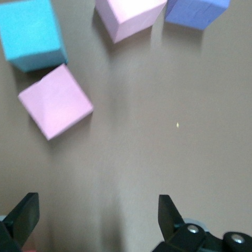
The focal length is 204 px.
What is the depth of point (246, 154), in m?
0.308
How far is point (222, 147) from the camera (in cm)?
30.5
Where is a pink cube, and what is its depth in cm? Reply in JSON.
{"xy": [56, 102], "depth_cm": 22.5}
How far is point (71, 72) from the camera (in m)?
0.284
